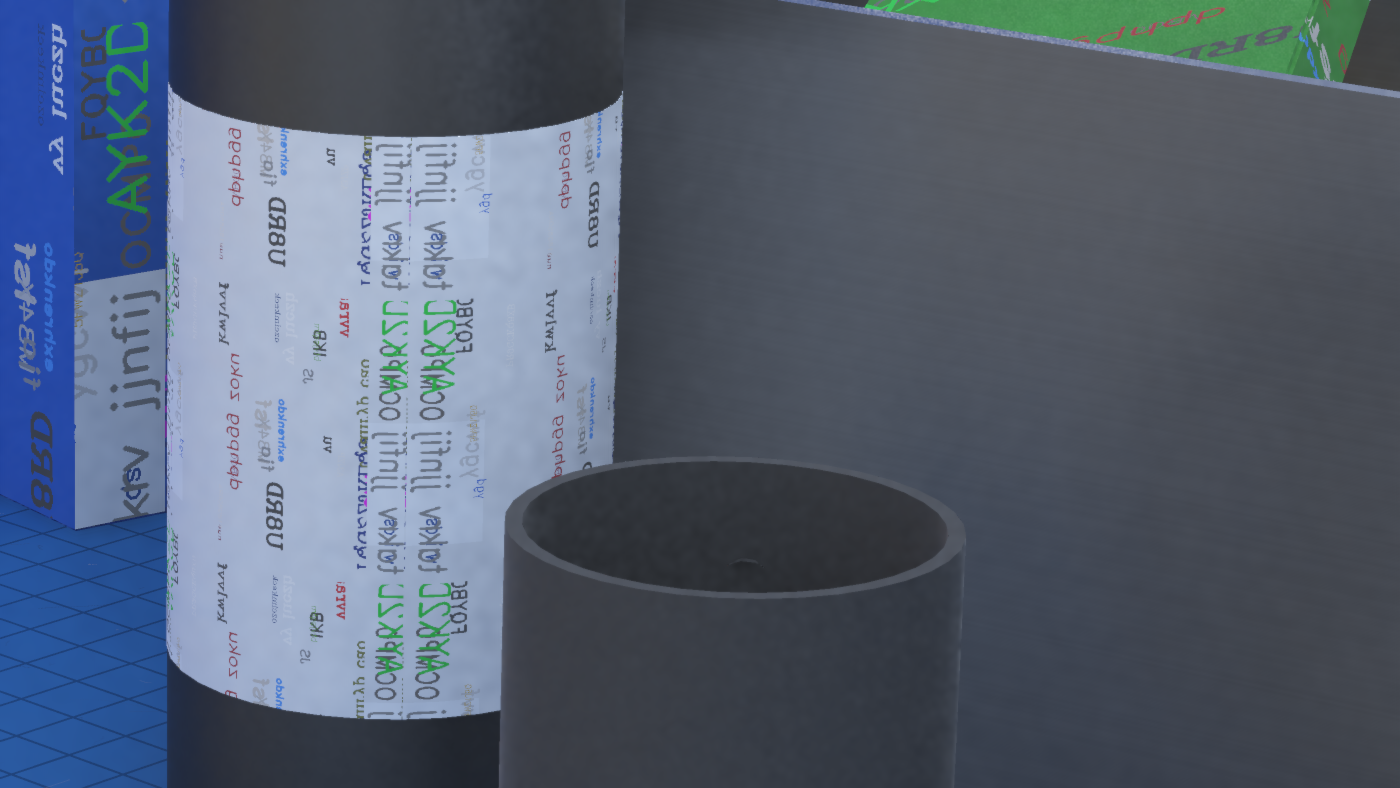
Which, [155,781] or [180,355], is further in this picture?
[155,781]

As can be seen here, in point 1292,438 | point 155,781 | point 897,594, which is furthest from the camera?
point 155,781

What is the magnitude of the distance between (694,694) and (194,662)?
193 millimetres

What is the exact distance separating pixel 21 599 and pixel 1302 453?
336 millimetres

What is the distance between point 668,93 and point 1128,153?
0.103 meters

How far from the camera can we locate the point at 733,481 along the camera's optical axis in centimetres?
92.4

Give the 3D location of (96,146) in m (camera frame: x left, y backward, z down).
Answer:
(0.140, -1.214, -0.057)

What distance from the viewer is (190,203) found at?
99.8cm

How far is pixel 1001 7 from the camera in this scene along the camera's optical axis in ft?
3.895

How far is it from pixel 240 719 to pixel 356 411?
0.230 feet

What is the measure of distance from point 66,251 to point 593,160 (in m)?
0.257

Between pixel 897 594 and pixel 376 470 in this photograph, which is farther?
pixel 376 470

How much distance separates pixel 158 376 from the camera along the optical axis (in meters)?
1.241

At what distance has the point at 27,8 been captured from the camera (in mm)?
1217

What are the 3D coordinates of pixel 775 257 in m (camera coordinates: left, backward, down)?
(-0.015, -1.041, -0.027)

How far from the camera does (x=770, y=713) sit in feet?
2.811

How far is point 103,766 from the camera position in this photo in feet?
3.570

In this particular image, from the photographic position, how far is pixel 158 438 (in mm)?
1246

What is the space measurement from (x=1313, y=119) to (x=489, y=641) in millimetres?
186

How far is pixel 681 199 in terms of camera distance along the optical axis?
1.050 m

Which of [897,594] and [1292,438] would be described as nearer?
[897,594]

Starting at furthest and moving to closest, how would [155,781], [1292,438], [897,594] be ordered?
[155,781] > [1292,438] > [897,594]

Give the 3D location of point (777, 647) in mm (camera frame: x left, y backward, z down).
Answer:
(-13, -854, 41)
